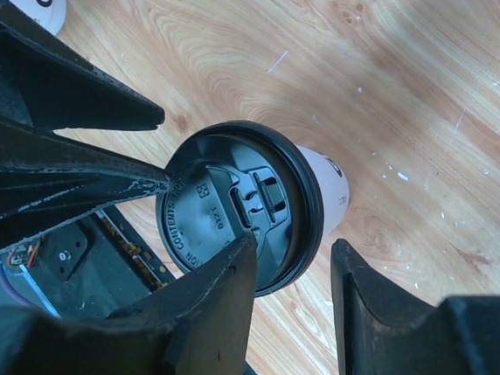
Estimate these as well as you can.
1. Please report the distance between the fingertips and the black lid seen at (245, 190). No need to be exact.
approx 39 millimetres
